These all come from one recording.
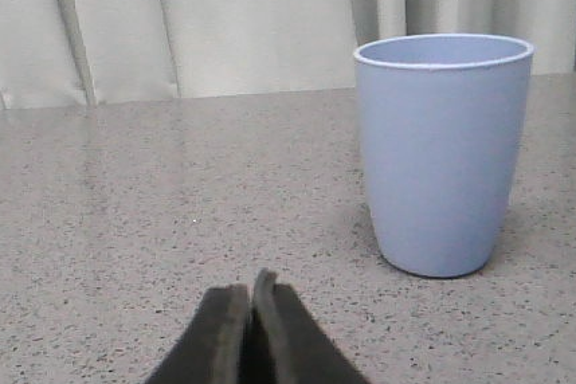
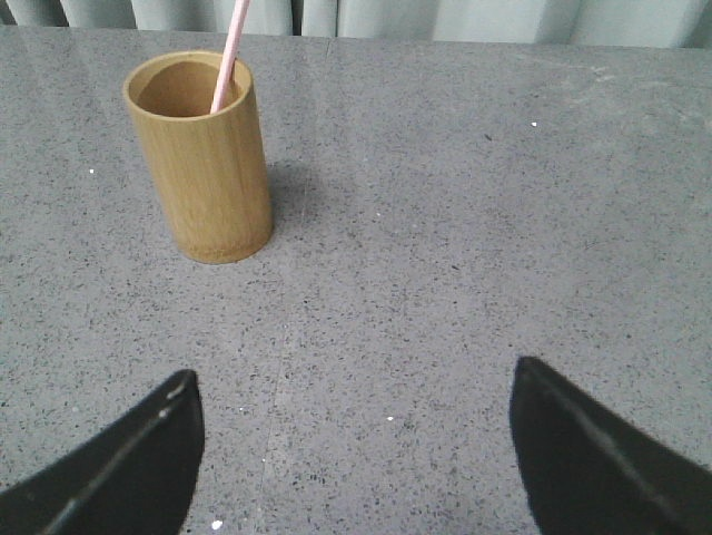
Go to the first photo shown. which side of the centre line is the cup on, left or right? right
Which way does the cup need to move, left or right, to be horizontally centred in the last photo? right
